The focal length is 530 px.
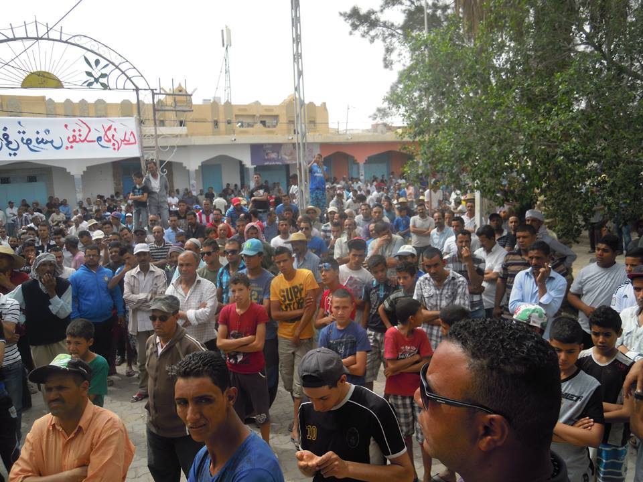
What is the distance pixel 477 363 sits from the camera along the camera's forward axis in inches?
48.9

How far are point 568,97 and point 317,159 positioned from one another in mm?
6813

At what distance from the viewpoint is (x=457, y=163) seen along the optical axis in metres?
7.62

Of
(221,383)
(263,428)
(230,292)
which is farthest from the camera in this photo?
(230,292)

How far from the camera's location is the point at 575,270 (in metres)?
11.0

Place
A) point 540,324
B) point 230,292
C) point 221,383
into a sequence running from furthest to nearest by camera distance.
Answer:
point 230,292 > point 540,324 > point 221,383

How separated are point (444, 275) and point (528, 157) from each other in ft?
8.47

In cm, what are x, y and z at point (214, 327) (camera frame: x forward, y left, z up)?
(596, 119, -97)

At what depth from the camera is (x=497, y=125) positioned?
6957 millimetres

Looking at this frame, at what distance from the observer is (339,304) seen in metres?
4.54

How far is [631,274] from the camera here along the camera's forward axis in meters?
4.32

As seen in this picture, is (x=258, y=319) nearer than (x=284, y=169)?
Yes

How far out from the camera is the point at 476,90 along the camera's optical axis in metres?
8.09

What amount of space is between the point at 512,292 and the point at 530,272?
0.87 ft

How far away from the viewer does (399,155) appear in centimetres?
3769

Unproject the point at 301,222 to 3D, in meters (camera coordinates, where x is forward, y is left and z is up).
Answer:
(8.38, 0.32, 0.29)

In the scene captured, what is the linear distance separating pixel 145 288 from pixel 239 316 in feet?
7.21

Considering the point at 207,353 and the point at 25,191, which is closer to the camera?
the point at 207,353

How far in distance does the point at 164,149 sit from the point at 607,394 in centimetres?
2691

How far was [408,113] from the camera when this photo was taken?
9.09m

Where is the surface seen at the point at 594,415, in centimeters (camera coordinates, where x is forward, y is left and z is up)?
(319, -163, -104)

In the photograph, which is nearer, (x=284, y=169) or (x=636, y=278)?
(x=636, y=278)

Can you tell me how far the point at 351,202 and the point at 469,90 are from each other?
752 cm
